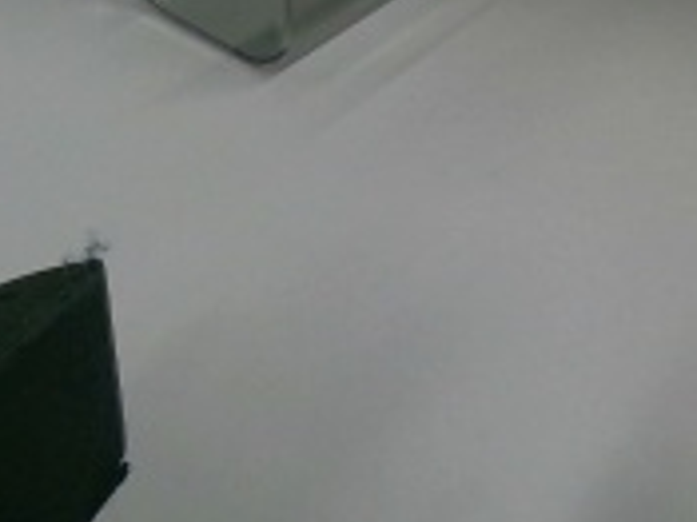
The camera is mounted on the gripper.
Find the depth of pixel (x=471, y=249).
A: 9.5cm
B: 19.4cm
B

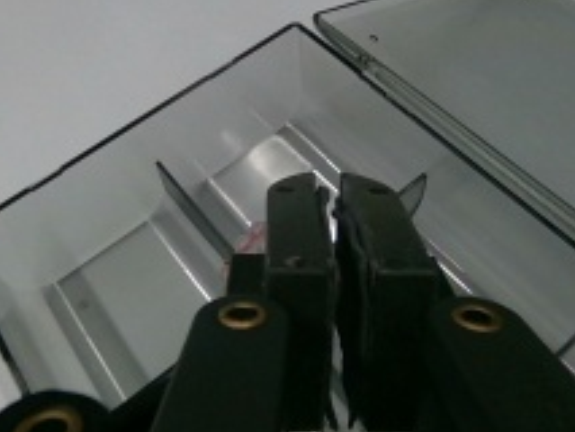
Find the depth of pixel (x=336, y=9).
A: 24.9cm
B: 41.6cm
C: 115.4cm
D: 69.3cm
A

